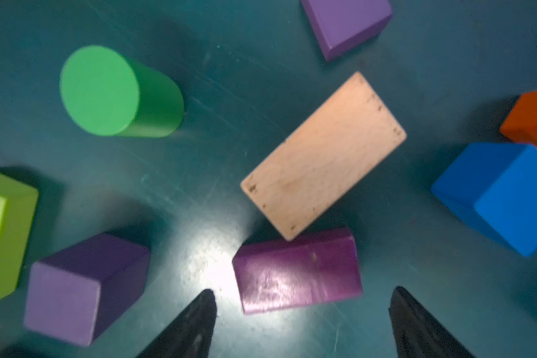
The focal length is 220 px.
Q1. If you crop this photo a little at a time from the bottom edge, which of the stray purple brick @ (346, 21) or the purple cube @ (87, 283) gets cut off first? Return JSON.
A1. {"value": "the purple cube"}

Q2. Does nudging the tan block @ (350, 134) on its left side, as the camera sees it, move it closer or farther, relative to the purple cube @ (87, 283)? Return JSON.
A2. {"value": "farther"}

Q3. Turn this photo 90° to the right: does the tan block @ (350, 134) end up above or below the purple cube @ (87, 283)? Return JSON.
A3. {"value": "below"}

